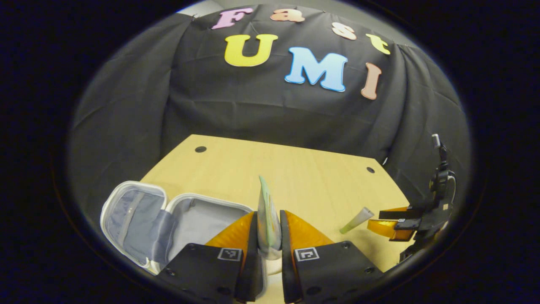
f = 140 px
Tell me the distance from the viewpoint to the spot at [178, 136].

About 40.8 in.

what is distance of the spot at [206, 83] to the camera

About 32.8 in.

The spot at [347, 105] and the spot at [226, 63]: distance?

About 38.9 in.

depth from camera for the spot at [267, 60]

About 30.0 in.

